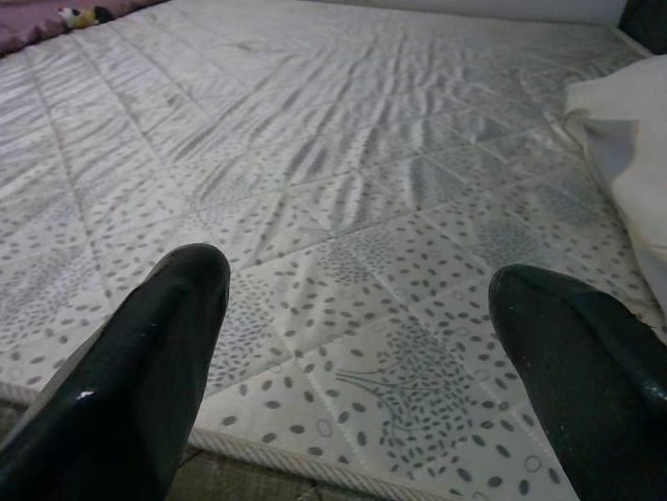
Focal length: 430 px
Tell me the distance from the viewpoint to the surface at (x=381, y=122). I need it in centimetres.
I'd estimate 62.0 centimetres.
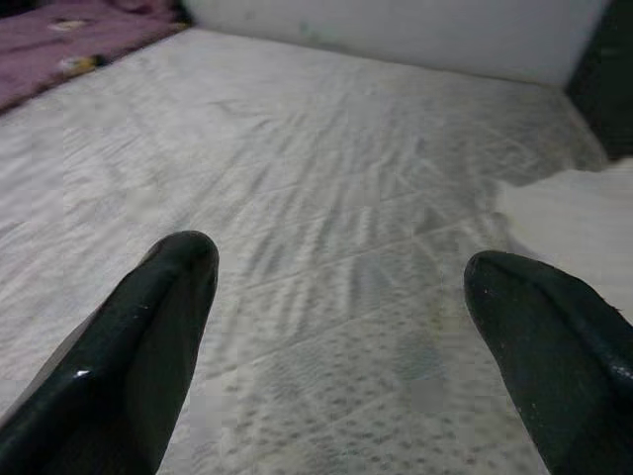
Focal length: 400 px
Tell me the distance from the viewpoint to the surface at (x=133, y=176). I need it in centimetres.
I'd estimate 70.9 centimetres.
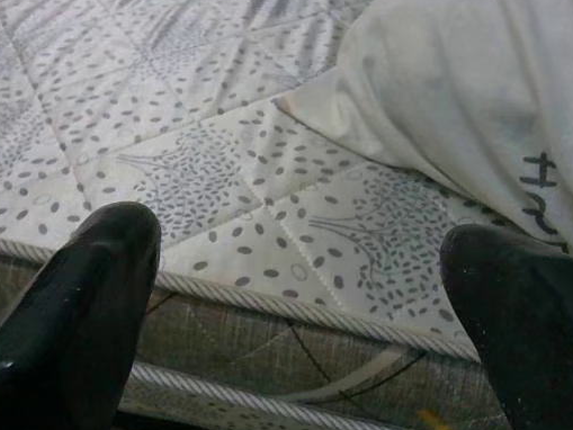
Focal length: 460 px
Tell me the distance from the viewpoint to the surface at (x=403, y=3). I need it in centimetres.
I'd estimate 29.4 centimetres.
